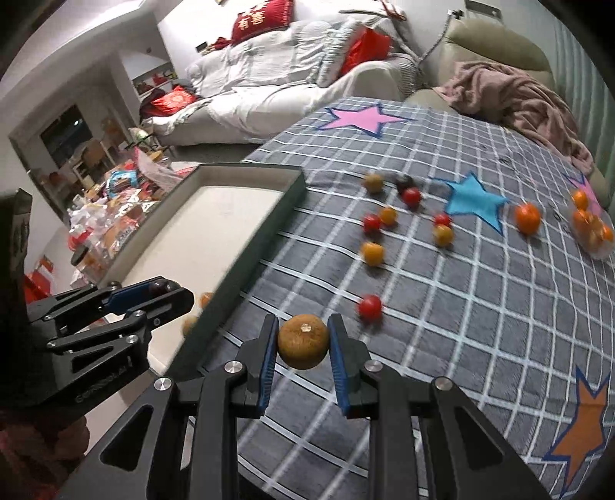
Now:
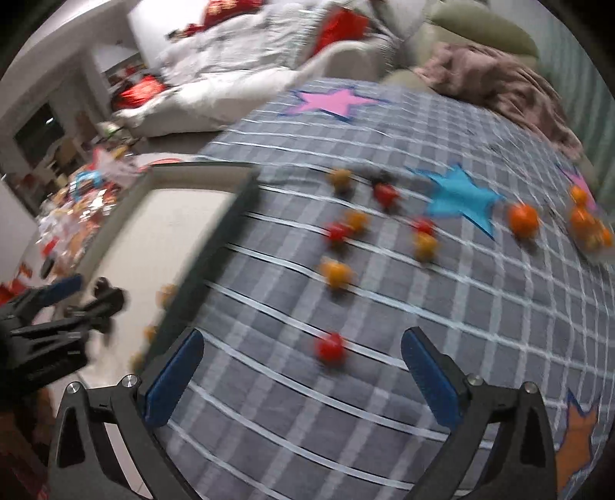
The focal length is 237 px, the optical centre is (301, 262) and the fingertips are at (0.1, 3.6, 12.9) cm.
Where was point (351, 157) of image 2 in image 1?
[379, 166]
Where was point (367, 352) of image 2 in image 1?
[400, 315]
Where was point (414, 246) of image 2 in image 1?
[434, 236]
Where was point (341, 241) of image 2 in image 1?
[375, 229]
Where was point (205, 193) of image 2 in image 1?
[254, 190]
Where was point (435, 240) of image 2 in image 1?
[451, 233]
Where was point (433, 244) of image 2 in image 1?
[450, 236]
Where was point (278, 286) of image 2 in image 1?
[324, 263]
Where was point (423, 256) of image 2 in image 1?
[441, 244]
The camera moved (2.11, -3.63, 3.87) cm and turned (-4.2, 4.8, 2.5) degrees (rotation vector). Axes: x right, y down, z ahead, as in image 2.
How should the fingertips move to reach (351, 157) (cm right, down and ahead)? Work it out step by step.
Match in image 1: (379, 166)
Lens distortion: too large to triangulate
Depth ≈ 27.4 cm
Right of the camera ≈ 6.3 cm
Down from the camera ≈ -13.3 cm
From the fingertips = (right, down, depth) - fingertips = (6.3, -13.3, 27.4) - (0.1, 3.6, 12.9) = (6.2, -16.9, 14.5) cm
Between the fingers? no
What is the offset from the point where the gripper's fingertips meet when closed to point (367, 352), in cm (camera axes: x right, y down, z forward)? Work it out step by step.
Match in image 1: (400, 315)
Lens distortion: small
With the camera's turn undone = (400, 315) rotated by (4.2, -4.8, -2.5) degrees = (378, 292)
Shift in y = 292 - 352 = -60 px
Pixels from centre = 292 - 262 = 30 px
Depth = (focal length * move down - pixels from centre * move ahead) / shift = (237 * (-3.63) - 30 * 3.87) / (-60) = (-860.31 - 116.1) / (-60) = -976.41 / (-60) = 16.3 cm
Right of the camera ≈ 4.9 cm
Down from the camera ≈ 6.7 cm
From the fingertips = (right, down, depth) - fingertips = (4.9, 6.7, 16.3) - (0.1, 3.6, 12.9) = (4.8, 3.1, 3.4) cm
Between the fingers? no
